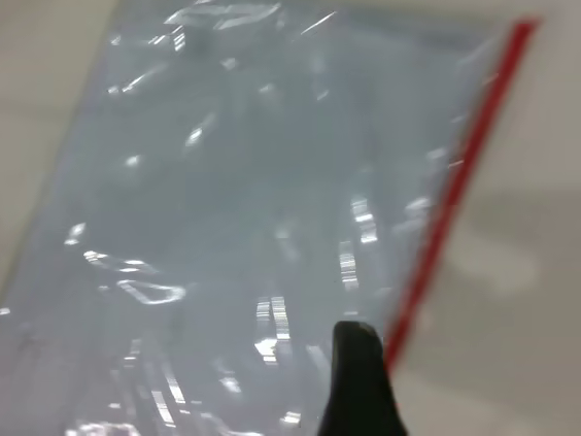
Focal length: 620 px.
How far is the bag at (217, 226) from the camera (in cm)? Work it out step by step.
Real size ≈ 21.9 cm
Endpoints: (57, 161), (400, 300)
Size in pixels = √((400 − 57)² + (300 − 161)²) = 370 px
Depth = focal length × real size / size in pixels = 620 × 21.9 / 370 = 36.7 cm
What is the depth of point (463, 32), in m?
0.32
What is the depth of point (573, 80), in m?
0.30
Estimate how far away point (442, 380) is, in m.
0.32
